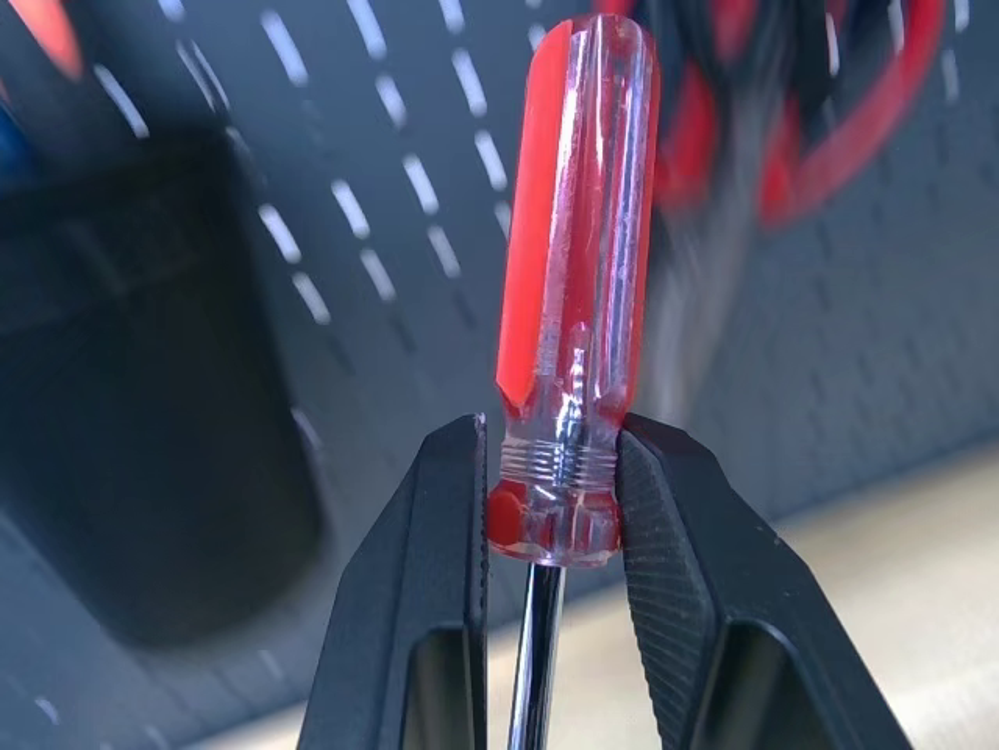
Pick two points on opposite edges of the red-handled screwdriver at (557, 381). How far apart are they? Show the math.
True size: about 2.2 cm
Edge pixels: (496, 375), (635, 389)
Size in the image = sqrt((635 - 496)^2 + (389 - 375)^2) = 140 px
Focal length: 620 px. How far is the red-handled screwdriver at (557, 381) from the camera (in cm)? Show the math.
Distance from the camera = focal length * true size / size in the image = 620 * 2.2 / 140 = 9.7 cm
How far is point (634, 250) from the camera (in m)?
0.095
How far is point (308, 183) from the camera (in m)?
0.184
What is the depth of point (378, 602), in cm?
6.2
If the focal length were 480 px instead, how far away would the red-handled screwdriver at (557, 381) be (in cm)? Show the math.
Distance from the camera = focal length * true size / size in the image = 480 * 2.2 / 140 = 7.5 cm
